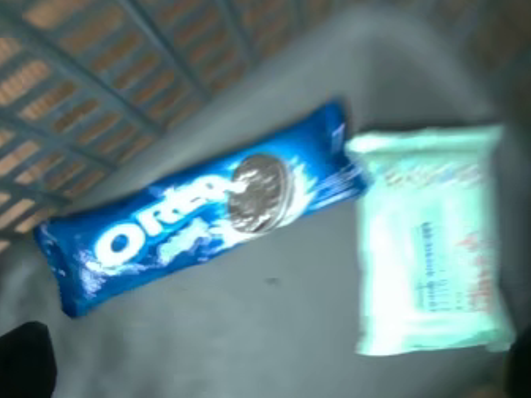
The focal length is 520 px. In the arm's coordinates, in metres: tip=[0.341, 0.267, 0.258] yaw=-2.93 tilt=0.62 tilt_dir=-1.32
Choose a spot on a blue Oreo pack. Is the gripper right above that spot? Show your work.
Blue Oreo pack: pixel (122, 244)
Going straight down, the gripper lands at: (288, 286)
Offset right in the image ≈ -0.099 m
Offset up in the image ≈ 0.025 m
Image right, in the arm's axes = (cos(yaw), sin(yaw)) = (cos(-2.93), sin(-2.93)) = (-0.978, -0.210)
Image up, in the arm's axes = (-sin(yaw), cos(yaw)) = (0.210, -0.978)
Move = offset right · image right + offset up · image up = -0.099 · (-0.978, -0.210) + 0.025 · (0.210, -0.978) = (0.102, -0.004) m
New position = tip + move = (0.341, 0.267) + (0.102, -0.004) = (0.443, 0.263) m
Distance to move = √(0.102² + (-0.004)²) = 0.102 m
Lined up (within 0.02 m)? 0.102 ≥ 0.02, so no
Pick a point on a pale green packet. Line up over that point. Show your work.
Pale green packet: pixel (435, 307)
Going straight down, the gripper lands at: (288, 286)
Offset right in the image ≈ 0.083 m
Offset up in the image ≈ -0.010 m
Image right, in the arm's axes = (cos(yaw), sin(yaw)) = (cos(-2.93), sin(-2.93)) = (-0.978, -0.210)
Image up, in the arm's axes = (-sin(yaw), cos(yaw)) = (0.210, -0.978)
Move = offset right · image right + offset up · image up = 0.083 · (-0.978, -0.210) + (-0.010) · (0.210, -0.978) = (-0.083, -0.008) m
New position = tip + move = (0.341, 0.267) + (-0.083, -0.008) = (0.258, 0.259) m
Distance to move = √((-0.083)² + (-0.008)²) = 0.083 m
Lined up to begin with (within 0.02 m)? 0.083 ≥ 0.02, so no
